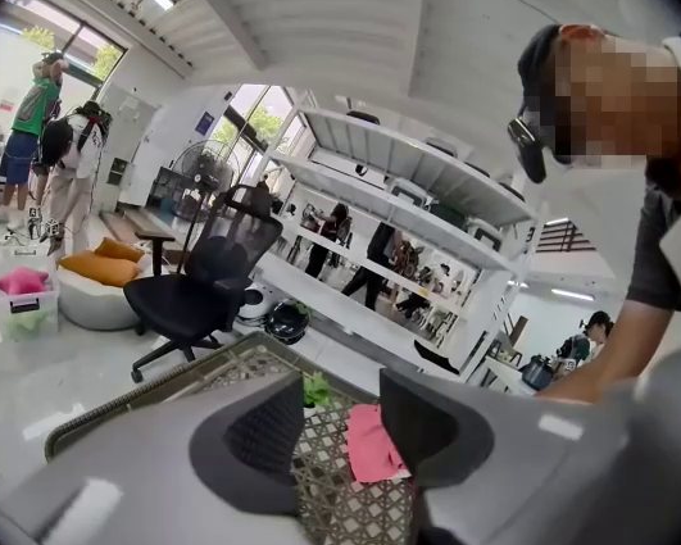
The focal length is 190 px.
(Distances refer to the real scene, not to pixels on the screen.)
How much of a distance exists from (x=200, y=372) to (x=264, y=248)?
2.818ft

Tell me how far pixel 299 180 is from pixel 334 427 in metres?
1.885

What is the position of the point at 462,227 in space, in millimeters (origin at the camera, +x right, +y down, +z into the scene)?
(864, -324, 1226)

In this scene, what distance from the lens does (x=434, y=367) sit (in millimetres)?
1131

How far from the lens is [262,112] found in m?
4.345

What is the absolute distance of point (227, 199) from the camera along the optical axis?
108.7 cm

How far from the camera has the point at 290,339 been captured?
139.8 cm

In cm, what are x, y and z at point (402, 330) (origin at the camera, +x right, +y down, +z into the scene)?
(54.8, 51.2, 162.7)

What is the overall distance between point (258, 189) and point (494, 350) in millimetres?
3192

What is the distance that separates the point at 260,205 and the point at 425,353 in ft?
4.895

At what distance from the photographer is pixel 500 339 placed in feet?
6.975

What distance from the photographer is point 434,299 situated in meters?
1.119

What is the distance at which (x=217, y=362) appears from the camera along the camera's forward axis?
0.406 metres

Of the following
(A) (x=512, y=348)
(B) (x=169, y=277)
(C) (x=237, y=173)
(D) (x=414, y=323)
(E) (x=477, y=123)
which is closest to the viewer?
(B) (x=169, y=277)

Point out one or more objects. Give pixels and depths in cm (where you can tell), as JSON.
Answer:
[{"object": "pink cloth", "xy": [371, 444]}, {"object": "black office chair", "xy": [201, 293], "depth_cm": 98.2}]

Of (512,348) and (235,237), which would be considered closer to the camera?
(235,237)

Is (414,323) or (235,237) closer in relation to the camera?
(235,237)

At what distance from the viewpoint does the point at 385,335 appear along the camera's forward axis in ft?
4.319
